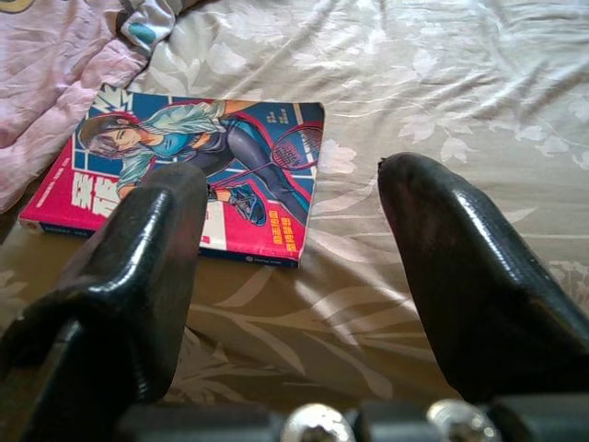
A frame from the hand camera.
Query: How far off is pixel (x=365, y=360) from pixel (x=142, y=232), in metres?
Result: That's roughly 0.241 m.
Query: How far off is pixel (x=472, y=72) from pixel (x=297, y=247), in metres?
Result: That's roughly 0.283 m.
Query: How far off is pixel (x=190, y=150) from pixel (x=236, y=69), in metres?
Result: That's roughly 0.133 m.
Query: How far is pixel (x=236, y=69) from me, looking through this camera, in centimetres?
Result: Its depth is about 38.6 cm.
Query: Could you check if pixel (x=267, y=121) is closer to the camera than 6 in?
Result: no
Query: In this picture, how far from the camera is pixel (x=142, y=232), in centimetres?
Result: Looks like 6.1 cm.
